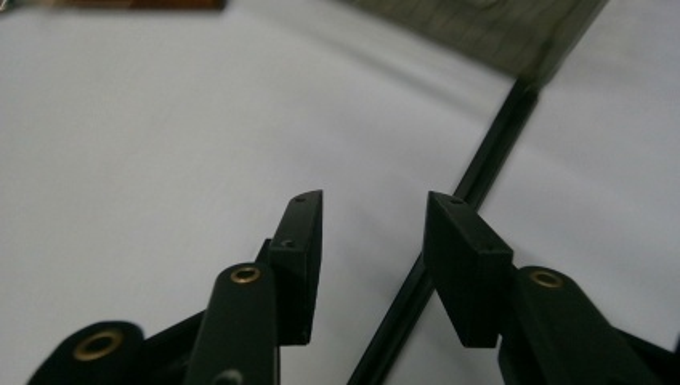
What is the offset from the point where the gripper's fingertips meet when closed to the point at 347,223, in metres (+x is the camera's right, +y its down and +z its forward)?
(-0.006, 0.007, 0.039)

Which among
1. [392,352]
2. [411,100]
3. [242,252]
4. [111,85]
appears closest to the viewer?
[392,352]

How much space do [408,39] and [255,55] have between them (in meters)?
0.087

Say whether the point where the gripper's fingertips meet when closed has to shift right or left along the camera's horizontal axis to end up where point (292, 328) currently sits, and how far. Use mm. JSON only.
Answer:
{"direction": "left", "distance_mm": 19}

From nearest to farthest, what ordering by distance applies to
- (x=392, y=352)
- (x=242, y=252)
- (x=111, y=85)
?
1. (x=392, y=352)
2. (x=242, y=252)
3. (x=111, y=85)

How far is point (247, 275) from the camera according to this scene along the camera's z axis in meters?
0.069

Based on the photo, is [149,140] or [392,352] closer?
[392,352]

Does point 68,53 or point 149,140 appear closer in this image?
point 149,140

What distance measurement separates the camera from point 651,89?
169mm

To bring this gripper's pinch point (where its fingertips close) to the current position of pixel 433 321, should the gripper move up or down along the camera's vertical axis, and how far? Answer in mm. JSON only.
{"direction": "down", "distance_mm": 43}

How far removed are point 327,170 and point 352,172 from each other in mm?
11

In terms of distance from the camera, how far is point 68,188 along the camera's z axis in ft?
0.569

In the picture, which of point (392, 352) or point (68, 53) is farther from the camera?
point (68, 53)

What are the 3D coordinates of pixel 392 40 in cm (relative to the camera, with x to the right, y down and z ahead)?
(2.9, -8.5, 19.5)

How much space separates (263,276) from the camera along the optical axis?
0.068 meters

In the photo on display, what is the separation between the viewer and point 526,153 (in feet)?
0.517

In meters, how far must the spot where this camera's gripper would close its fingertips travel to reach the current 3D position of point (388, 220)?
0.040

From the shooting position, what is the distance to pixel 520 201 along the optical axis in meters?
0.148

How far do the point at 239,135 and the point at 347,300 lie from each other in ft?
0.322

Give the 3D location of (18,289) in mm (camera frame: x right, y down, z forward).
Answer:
(-142, 43, 153)

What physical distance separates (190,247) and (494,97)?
0.527ft

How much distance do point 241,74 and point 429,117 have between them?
0.347ft

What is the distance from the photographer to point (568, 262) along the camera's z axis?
0.136 m

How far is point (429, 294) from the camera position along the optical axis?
137mm

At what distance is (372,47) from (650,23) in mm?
148

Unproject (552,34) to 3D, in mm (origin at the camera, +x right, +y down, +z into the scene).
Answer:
(85, -63, 138)

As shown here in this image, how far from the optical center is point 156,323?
14.2 centimetres
